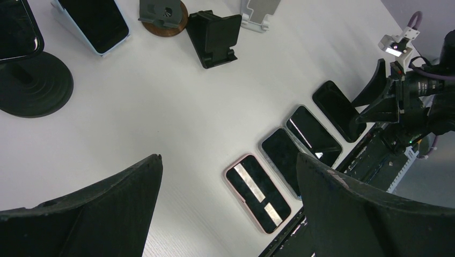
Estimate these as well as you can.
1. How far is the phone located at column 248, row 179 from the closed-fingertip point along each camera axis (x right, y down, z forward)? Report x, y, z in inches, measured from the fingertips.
[1.4, 3.1, 11.6]
